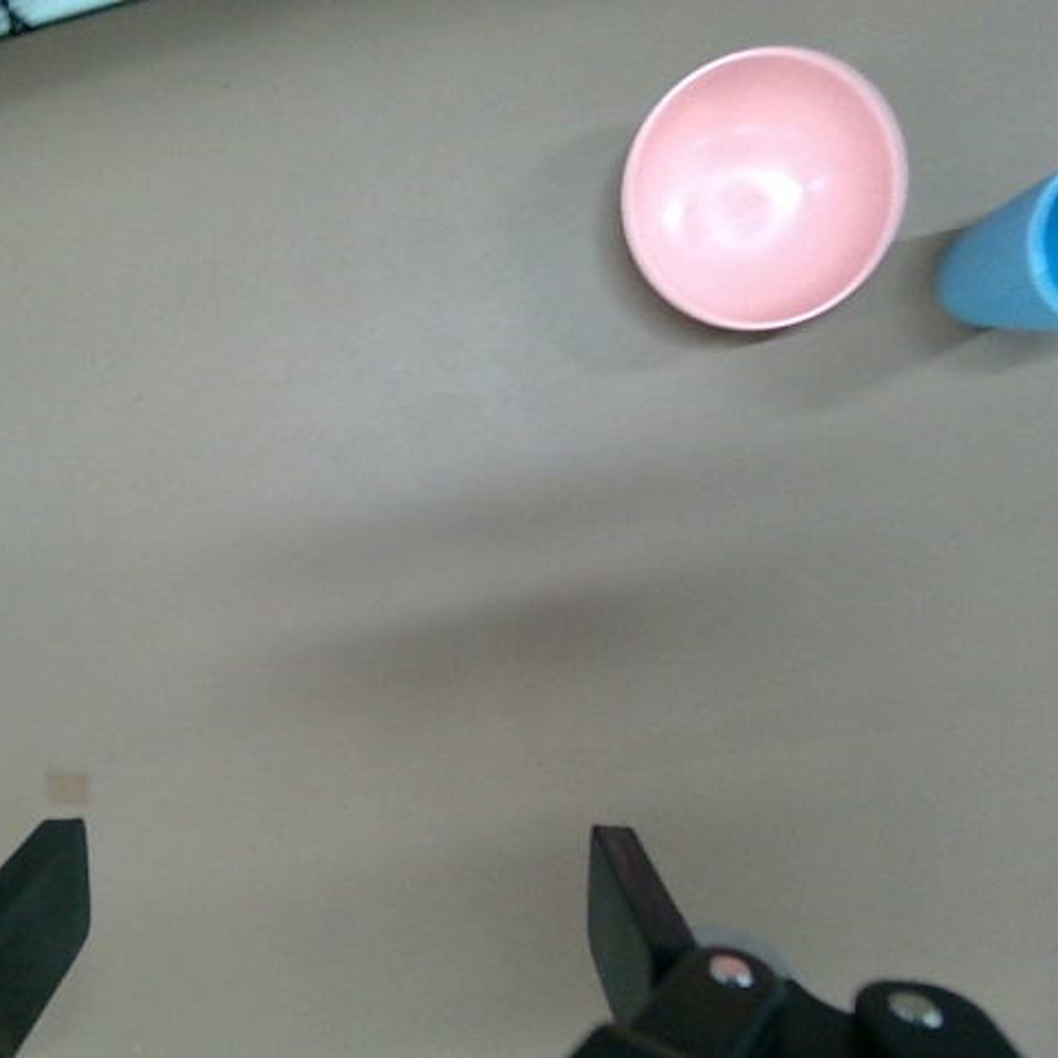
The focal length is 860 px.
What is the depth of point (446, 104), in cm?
48.1
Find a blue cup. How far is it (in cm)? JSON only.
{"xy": [1021, 270], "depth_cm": 38.0}
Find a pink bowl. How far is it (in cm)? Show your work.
Pixel: (765, 166)
Edge pixels: (670, 92), (861, 284)
Apparent size = √((861 - 670)² + (284 - 92)²) = 271 px
Physical size ≈ 13.6 cm
Depth = focal length · physical size / apparent size = 860 · 13.6 / 271 = 43.2 cm
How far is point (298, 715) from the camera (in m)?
0.538
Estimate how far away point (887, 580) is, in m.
0.492
